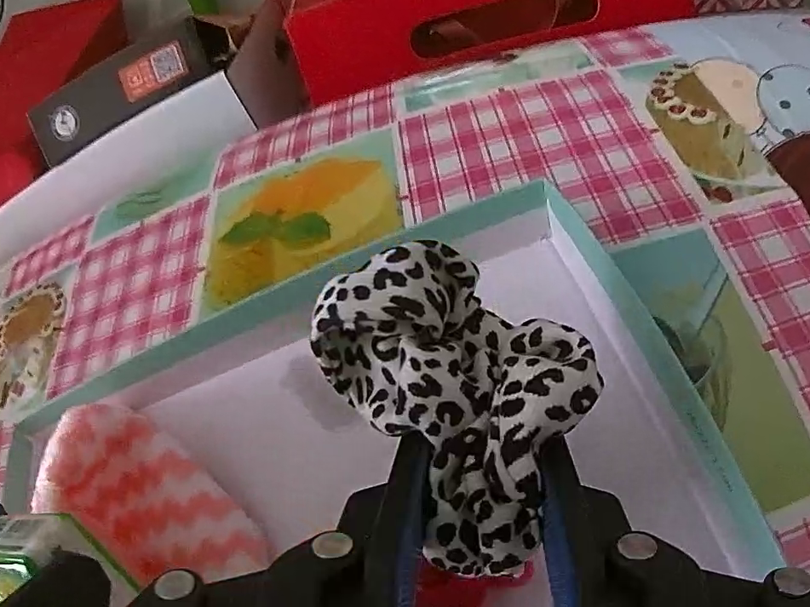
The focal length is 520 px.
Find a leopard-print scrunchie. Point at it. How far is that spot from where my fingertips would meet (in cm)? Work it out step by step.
Where the fingertips would meet: at (477, 453), depth: about 12.9 cm
Leopard-print scrunchie: at (405, 340), depth: about 11.5 cm
Ahead = object depth - fingertip depth = 11.5 - 12.9 = -1.4 cm
Right of the fingertips: about -1.6 cm
Down from the fingertips: about -3.0 cm
Total distance = sqrt(ahead^2 + right^2 + down^2) = sqrt((-1.4)^2 + (-1.6)^2 + (-3.0)^2) = 3.7 cm
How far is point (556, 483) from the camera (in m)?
0.099
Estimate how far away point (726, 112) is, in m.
0.235
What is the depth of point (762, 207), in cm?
20.0
